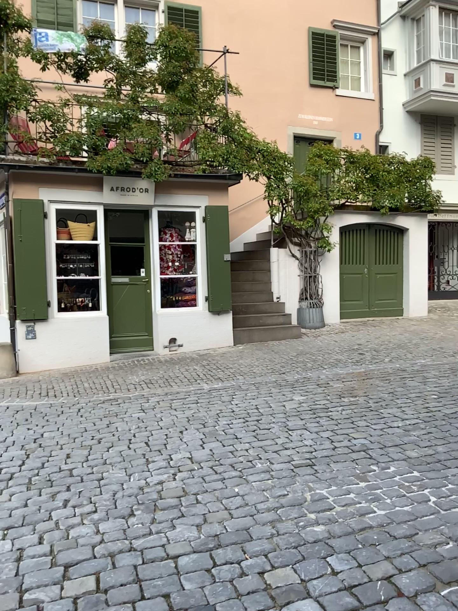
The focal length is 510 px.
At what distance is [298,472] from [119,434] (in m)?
1.65

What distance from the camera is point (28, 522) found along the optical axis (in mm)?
2814

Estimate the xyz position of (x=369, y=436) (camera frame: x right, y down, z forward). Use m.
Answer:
(1.09, 1.04, 3.96)

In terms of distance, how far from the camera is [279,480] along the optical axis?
3.23 metres

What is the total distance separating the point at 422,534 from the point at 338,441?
4.47 feet

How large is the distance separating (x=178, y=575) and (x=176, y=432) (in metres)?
1.98

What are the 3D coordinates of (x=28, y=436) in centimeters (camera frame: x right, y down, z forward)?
(-169, 112, 425)

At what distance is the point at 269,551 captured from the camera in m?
2.44

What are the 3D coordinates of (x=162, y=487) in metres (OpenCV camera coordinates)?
(-0.43, 1.15, 3.19)

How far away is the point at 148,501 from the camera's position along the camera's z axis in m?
3.00

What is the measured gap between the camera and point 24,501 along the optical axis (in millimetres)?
3076

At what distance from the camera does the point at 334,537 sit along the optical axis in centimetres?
254

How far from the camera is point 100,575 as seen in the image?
2.32m

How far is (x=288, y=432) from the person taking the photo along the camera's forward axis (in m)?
4.14

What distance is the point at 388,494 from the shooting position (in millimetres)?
2975
